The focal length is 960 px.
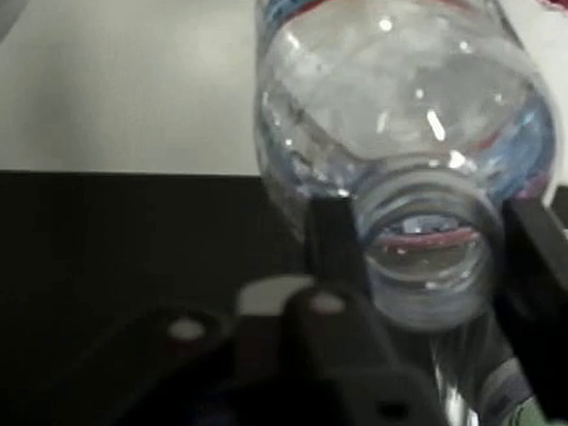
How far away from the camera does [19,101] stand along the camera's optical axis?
1.323ft

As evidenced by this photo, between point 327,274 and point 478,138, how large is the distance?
5.4cm

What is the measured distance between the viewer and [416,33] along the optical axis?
7.42 inches

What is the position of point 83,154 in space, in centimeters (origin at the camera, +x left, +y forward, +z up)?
(8.8, 41.6, 2.6)

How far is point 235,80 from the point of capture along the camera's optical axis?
1.293ft

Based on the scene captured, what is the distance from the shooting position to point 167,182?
0.414 m

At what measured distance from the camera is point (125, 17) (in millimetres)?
381

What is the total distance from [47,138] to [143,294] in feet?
0.334

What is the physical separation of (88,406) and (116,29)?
0.299 m

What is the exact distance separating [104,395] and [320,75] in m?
0.098

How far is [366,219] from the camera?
6.71 inches

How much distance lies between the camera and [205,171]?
1.369 feet

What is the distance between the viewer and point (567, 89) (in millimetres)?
393

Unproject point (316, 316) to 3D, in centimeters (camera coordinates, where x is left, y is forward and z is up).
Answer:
(-0.4, 12.5, -1.3)

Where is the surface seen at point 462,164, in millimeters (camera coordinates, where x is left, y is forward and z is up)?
(-32, 176, 9)

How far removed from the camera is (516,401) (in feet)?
1.282

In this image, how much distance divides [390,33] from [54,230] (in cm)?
22.8
